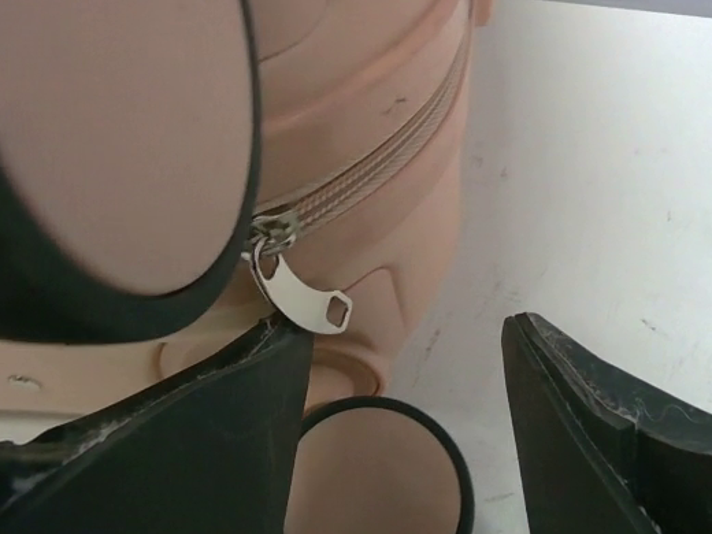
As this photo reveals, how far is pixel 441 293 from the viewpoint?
0.813 feet

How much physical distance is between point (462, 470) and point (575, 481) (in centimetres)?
7.5

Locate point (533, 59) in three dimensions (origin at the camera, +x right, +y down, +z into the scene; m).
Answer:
(0.107, -0.124, 0.344)

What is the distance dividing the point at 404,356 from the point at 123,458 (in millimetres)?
175

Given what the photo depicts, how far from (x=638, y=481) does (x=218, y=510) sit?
0.184 ft

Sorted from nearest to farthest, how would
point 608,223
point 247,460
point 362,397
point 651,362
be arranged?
1. point 247,460
2. point 362,397
3. point 651,362
4. point 608,223

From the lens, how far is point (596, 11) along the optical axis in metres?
0.366

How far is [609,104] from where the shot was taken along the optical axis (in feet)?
1.003

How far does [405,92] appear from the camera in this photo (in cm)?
12.5

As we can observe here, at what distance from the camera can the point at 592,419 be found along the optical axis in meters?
0.079

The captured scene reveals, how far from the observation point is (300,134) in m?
0.114

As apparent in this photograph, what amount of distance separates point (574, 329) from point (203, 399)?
173mm

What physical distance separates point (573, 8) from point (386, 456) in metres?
0.334

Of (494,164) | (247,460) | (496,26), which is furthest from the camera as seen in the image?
(496,26)

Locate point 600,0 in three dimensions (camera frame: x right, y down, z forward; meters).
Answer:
(0.172, -0.188, 0.397)

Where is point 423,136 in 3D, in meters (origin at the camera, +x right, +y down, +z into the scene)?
(0.016, -0.031, 0.139)

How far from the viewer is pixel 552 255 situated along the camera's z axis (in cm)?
25.1

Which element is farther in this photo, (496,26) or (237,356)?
(496,26)

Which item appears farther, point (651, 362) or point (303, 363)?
point (651, 362)

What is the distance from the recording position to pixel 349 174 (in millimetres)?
128

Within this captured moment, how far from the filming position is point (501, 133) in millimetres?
305
